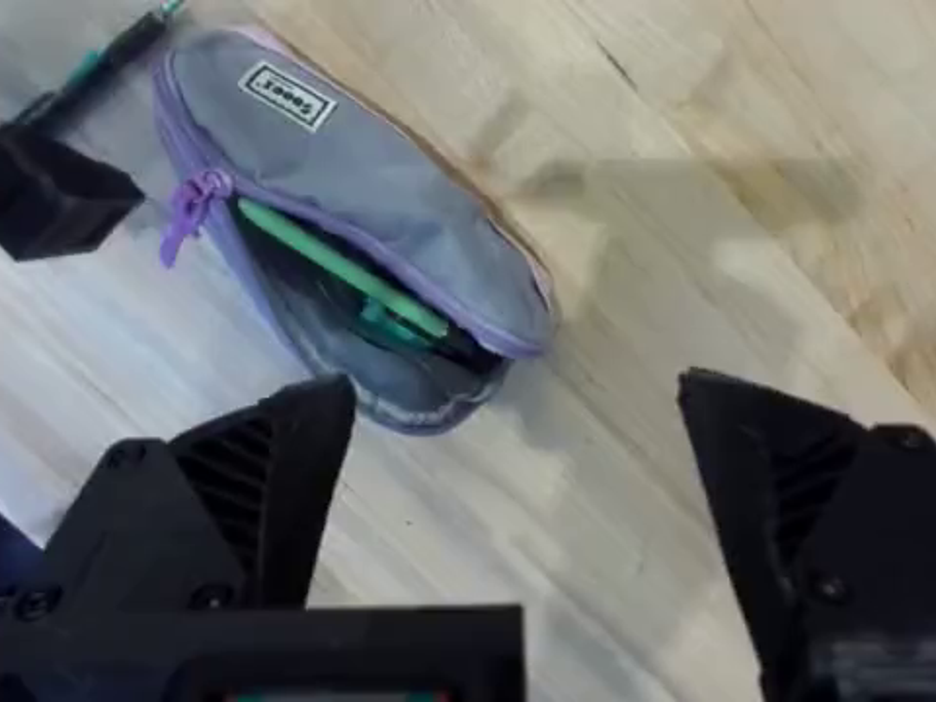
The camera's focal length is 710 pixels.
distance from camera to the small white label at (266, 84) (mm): 321
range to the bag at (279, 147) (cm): 30.9
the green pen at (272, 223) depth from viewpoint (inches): 12.0
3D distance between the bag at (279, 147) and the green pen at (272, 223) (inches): 1.3
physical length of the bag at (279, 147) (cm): 20.0
